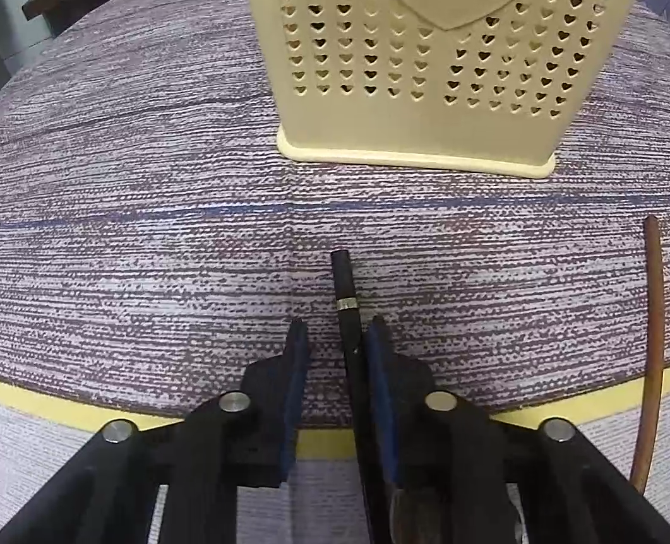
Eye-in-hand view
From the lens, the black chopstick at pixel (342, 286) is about 13 cm away.
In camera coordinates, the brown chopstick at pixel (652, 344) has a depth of 12 cm.
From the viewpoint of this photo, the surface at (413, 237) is 15 cm away.
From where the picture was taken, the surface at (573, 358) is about 12 cm away.
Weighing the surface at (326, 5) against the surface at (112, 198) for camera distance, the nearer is the surface at (326, 5).
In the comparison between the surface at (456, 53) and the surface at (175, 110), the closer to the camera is the surface at (456, 53).
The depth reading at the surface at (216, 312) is 14 cm.
